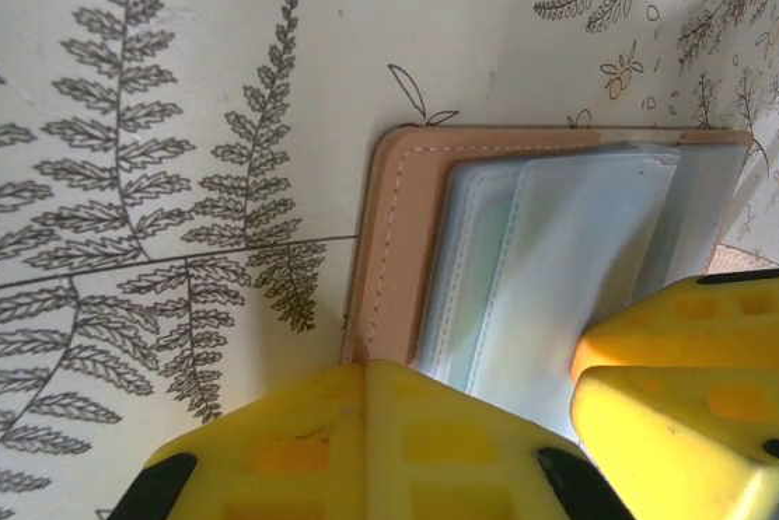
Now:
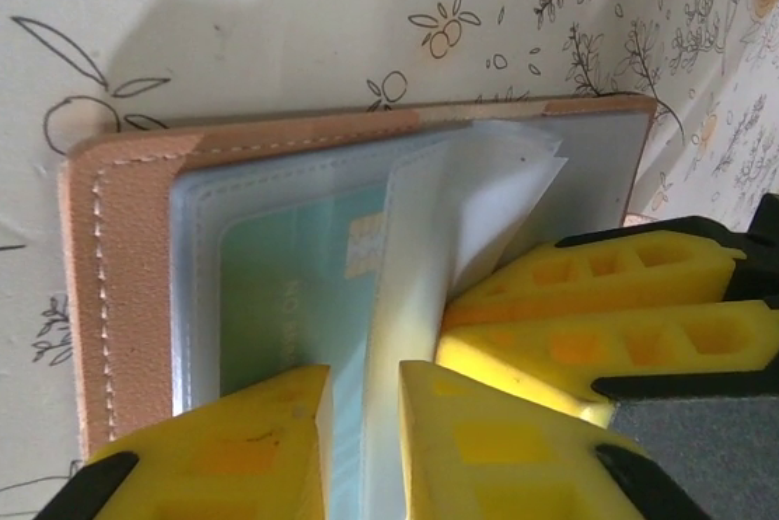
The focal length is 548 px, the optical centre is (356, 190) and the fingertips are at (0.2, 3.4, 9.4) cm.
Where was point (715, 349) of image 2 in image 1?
out of view
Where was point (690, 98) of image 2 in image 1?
[777, 138]
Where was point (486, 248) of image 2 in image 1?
[616, 266]
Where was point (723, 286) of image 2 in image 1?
out of view
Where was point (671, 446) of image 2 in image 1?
out of view
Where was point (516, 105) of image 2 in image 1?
[662, 132]
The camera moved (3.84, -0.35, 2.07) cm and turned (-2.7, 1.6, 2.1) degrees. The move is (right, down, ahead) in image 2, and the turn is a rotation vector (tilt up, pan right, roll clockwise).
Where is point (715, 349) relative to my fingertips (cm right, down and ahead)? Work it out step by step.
Match in image 1: out of view, so can't triangulate
Estimated depth ≈ 10.0 cm
Right of the camera = (x − centre x) × depth / focal length = (715 − 356) × 10.0 / 548 = 6.6 cm
Down from the camera = (y − centre y) × depth / focal length = (349 − 190) × 10.0 / 548 = 2.9 cm
Offset = (right, down, depth) − fingertips = (6.6, 2.9, 10.0) − (0.2, 3.4, 9.4) = (6.4, -0.5, 0.6) cm
Between the fingers? no
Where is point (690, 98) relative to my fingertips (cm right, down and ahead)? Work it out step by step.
Match in image 1: (777, 138)
Lens distortion: small
Without the rotation = (777, 138) rotated by (2.7, -1.6, -2.1) degrees = (753, 98)
Disparity in x = 753 − 690 = 63 px
Pixels from centre = 753 − 356 = 397 px
Depth = (focal length × move right − pixels from centre × move ahead) / disparity = (548 × 3.84 − 397 × 2.07) / 63 = (2104.32 − 821.79) / 63 = 1282.53 / 63 = 20.4 cm
Right of the camera = (x − centre x) × depth / focal length = (690 − 356) × 20.4 / 548 = 12.4 cm
Down from the camera = (y − centre y) × depth / focal length = (98 − 190) × 20.4 / 548 = -3.4 cm
Offset = (right, down, depth) − fingertips = (12.4, -3.4, 20.4) − (0.2, 3.4, 9.4) = (12.2, -6.8, 11.0) cm
Between the fingers? no
